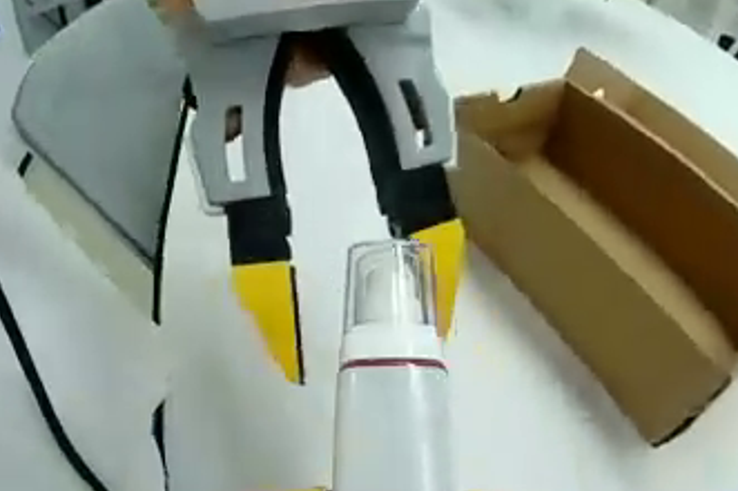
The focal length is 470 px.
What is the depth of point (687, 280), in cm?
35.0
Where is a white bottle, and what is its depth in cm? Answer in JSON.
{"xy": [391, 476], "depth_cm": 9.6}
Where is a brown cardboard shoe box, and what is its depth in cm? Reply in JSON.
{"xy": [641, 230], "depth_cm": 38.4}
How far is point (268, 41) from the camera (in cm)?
14.3
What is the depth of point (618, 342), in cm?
26.8
